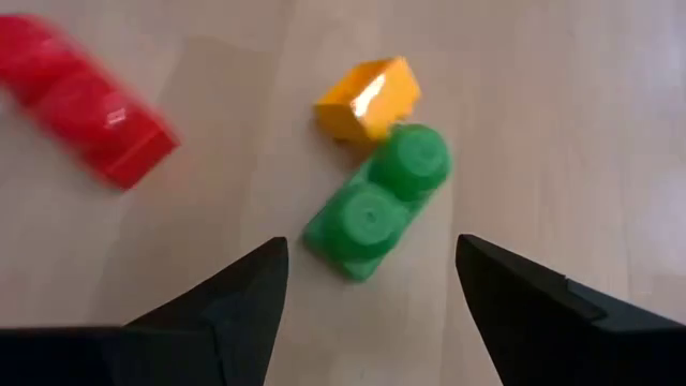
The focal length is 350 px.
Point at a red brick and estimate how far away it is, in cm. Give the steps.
Location: (86, 107)
Edge pixels: (46, 128), (99, 68)
Apparent span = √((99 - 46)² + (128 - 68)²) = 80 px
True span ≈ 2.7 cm
Depth = focal length · true span / apparent span = 350 · 2.7 / 80 = 11.8 cm
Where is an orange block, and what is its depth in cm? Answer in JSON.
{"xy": [367, 99], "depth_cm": 13.5}
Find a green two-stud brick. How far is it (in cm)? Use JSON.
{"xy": [374, 203], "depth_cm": 12.0}
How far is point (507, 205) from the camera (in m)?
0.169
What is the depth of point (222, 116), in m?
0.160
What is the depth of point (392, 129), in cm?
13.9
